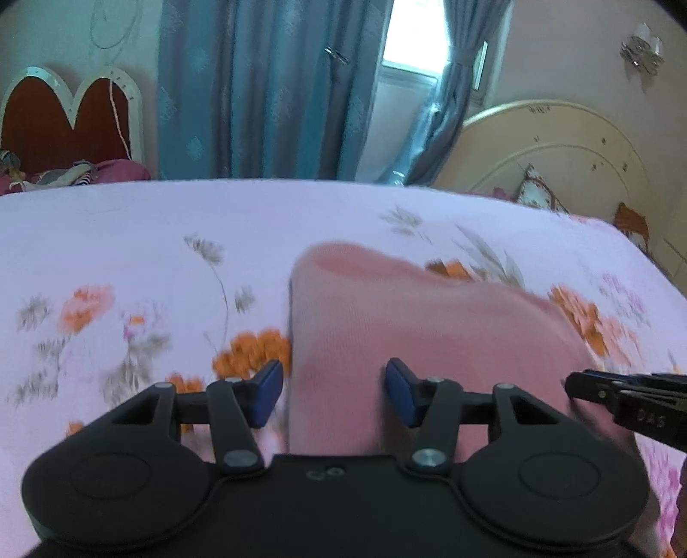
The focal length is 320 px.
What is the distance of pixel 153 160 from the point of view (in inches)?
44.21

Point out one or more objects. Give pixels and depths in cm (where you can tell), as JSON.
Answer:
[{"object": "red scalloped headboard", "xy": [56, 125]}, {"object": "pink knitted garment", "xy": [408, 326]}, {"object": "floral bed sheet", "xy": [129, 241], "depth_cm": 30.3}, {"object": "cream headboard", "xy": [550, 146], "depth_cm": 109.7}, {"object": "cushion", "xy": [537, 193], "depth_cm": 113.6}]

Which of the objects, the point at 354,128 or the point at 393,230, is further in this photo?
the point at 354,128

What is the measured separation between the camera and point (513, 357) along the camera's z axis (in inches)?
7.61

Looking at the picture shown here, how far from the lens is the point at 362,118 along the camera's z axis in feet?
3.288

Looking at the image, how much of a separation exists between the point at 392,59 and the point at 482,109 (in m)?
0.439

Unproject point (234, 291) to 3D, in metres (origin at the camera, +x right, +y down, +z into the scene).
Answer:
(-0.087, 0.000, 0.261)

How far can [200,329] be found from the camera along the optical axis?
0.741ft

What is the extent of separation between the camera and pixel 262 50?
0.862 m

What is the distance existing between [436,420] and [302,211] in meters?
0.342

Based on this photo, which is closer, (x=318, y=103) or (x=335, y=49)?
(x=335, y=49)

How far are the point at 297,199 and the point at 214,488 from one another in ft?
1.287

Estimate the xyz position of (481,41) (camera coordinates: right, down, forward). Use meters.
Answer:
(0.531, -0.923, 0.822)

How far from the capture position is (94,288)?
0.790 ft

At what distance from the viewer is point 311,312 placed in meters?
0.208

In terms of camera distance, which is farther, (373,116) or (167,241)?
(373,116)

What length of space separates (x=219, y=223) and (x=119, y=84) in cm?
117.9

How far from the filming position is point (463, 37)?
0.808 meters
